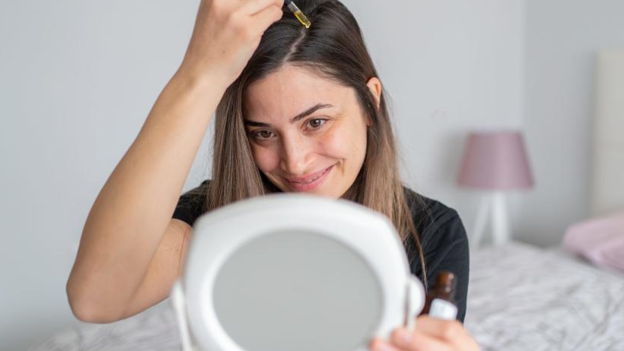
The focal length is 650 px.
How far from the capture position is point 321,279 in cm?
44

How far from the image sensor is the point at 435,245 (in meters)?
1.09

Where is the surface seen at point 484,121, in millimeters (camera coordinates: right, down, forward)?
(751, -234, 2801)

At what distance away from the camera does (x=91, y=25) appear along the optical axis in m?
1.90

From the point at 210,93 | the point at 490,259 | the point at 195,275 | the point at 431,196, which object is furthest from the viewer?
the point at 431,196

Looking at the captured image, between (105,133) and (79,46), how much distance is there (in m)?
0.27

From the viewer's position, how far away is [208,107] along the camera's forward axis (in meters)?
0.62

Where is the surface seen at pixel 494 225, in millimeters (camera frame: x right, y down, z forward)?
(749, 205, 2647)

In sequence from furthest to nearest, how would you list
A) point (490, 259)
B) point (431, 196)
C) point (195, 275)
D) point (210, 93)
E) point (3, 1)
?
1. point (431, 196)
2. point (490, 259)
3. point (3, 1)
4. point (210, 93)
5. point (195, 275)

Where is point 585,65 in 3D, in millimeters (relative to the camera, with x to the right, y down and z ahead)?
(1111, -445, 2601)

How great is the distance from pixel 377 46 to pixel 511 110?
83cm

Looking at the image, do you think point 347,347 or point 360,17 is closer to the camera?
point 347,347

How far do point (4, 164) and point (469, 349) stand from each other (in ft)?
5.50

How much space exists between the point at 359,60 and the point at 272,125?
24cm

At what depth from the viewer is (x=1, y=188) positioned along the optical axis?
1.86 meters

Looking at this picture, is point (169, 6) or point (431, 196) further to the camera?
point (431, 196)

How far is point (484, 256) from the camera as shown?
232cm

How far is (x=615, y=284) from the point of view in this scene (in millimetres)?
1953

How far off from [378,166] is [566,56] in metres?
1.84

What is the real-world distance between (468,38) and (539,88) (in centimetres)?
42

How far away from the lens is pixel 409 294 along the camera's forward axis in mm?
433

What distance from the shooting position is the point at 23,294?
6.41ft

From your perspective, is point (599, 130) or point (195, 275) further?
point (599, 130)
